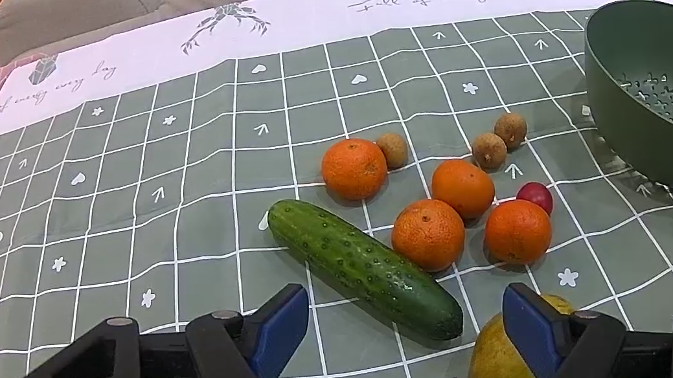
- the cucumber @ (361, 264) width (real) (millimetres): 35
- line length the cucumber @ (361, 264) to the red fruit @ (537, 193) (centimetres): 13
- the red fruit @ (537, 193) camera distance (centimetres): 32
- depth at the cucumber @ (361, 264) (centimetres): 28
